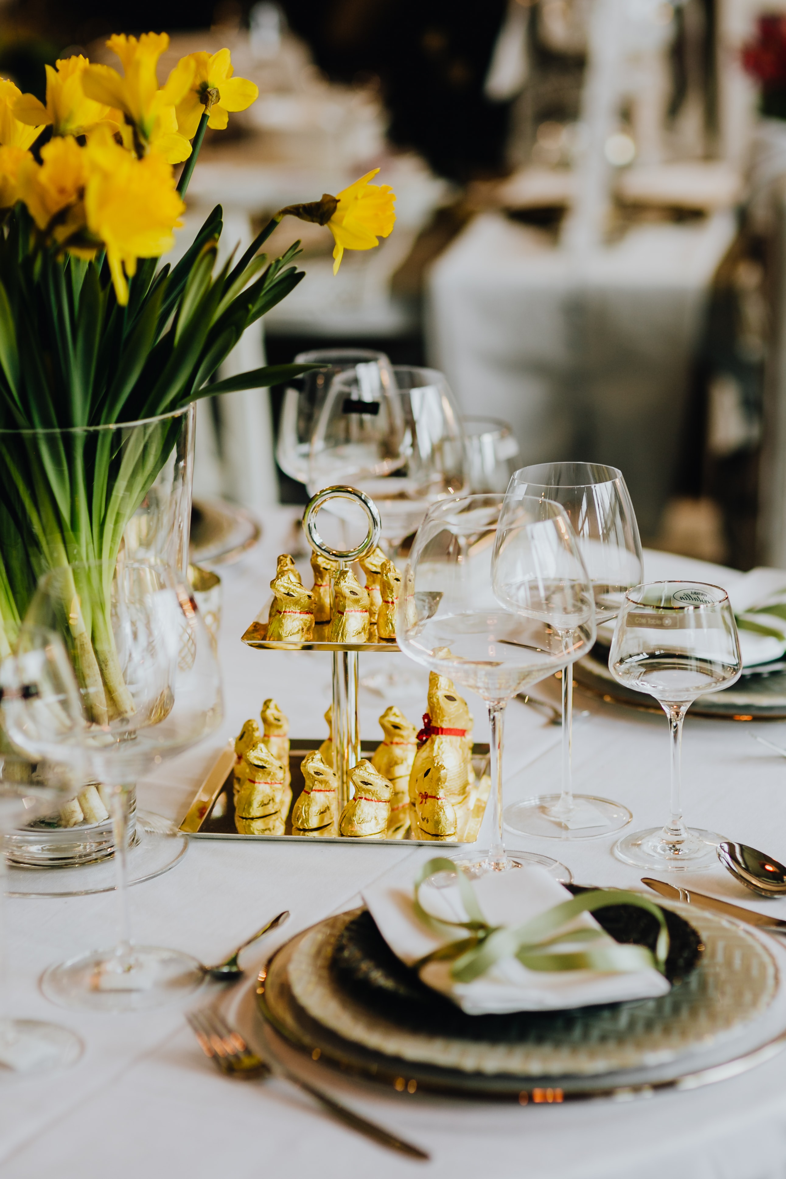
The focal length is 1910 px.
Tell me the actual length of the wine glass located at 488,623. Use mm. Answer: My estimate is 221 millimeters.
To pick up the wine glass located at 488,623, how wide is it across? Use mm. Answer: roughly 115 millimeters
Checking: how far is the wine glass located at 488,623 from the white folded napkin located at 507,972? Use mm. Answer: Estimated: 283 millimeters.
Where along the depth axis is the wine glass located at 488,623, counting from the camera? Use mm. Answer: I'd say 1171 millimeters.
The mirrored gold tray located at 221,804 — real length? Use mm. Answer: Best guess, 192 millimeters.
